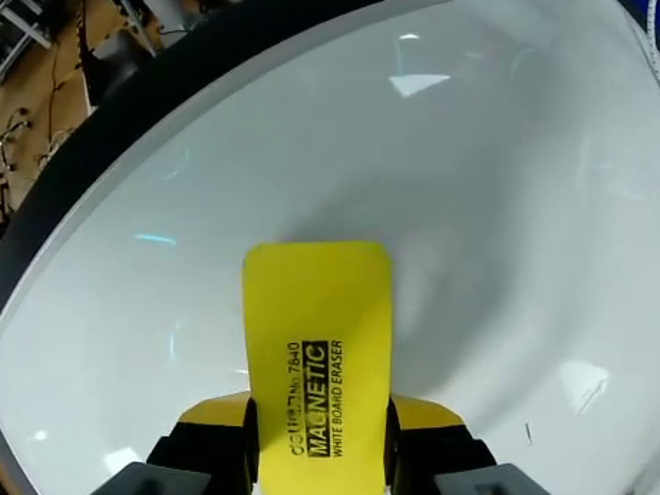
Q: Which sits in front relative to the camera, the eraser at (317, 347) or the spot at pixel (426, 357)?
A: eraser at (317, 347)
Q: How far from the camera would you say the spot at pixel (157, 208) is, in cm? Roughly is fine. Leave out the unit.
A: 13
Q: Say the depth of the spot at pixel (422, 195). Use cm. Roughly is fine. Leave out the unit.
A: 12
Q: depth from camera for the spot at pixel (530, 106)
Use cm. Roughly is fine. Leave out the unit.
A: 13
